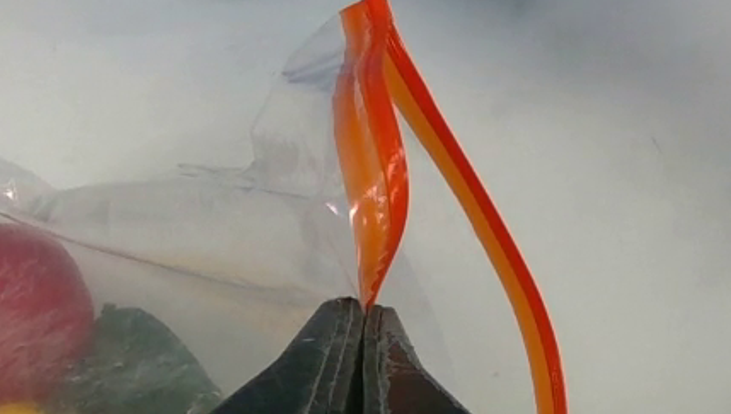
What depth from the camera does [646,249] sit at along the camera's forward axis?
48.4 centimetres

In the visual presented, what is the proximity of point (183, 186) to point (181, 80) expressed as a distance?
0.071 meters

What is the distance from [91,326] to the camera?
30.1cm

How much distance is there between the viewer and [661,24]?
60.3 centimetres

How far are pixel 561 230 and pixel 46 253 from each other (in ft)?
0.994

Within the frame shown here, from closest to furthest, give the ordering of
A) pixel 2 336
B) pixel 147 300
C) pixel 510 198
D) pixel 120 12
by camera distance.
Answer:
1. pixel 2 336
2. pixel 147 300
3. pixel 120 12
4. pixel 510 198

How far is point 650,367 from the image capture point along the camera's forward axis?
0.443 metres

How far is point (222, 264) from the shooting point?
0.357 meters

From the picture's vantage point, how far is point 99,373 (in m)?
0.295

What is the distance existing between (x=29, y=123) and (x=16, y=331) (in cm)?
13.7

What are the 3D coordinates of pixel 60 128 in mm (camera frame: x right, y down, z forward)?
(-154, -39, 380)

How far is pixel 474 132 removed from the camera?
1.565 feet

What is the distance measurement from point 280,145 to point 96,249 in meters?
0.114

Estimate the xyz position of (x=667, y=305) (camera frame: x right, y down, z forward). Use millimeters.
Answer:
(195, 64, 469)

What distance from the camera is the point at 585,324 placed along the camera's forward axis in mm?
440

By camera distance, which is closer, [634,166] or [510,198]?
[510,198]

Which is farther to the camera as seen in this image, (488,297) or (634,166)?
(634,166)

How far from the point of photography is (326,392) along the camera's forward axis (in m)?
0.098

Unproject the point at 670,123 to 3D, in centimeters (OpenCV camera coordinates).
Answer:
(23.0, -6.3, 55.2)

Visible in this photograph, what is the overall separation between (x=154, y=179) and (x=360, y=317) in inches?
10.72

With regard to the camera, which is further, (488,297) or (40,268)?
(488,297)

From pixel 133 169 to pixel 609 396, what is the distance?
29.4 centimetres

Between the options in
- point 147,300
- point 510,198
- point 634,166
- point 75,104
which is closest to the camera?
point 147,300
